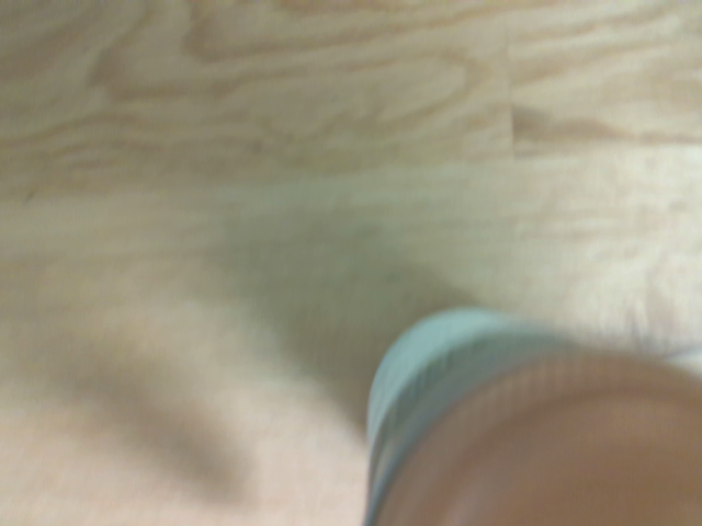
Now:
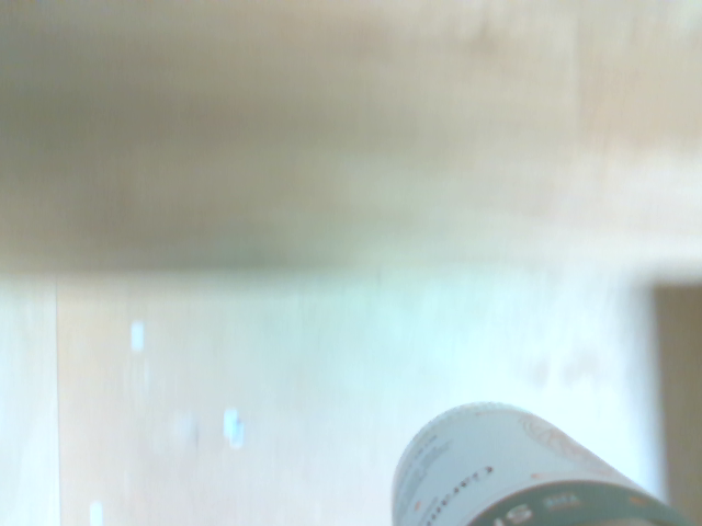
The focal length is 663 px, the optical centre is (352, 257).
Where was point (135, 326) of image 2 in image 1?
out of view
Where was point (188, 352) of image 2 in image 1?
out of view
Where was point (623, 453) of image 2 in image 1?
out of view
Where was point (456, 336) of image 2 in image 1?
out of view
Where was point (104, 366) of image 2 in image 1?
out of view
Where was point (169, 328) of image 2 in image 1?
out of view
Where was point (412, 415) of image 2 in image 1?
out of view
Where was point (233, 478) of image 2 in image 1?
out of view
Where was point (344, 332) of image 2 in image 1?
out of view
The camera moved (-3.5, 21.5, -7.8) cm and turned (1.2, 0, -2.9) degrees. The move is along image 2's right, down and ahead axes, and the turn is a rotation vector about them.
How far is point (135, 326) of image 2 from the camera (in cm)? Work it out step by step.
Same point in image 1: out of view, so can't triangulate
Depth ~ 43.0 cm
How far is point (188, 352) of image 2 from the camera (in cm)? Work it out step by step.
Same point in image 1: out of view, so can't triangulate
Depth ~ 43.0 cm
